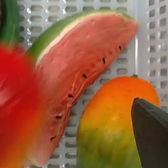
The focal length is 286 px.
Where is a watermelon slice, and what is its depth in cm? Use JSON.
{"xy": [79, 64], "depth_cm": 22.8}
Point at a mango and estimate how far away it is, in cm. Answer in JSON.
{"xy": [112, 151], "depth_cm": 20.1}
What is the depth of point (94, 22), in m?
0.225
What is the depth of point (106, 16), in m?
0.228
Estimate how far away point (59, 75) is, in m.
0.223
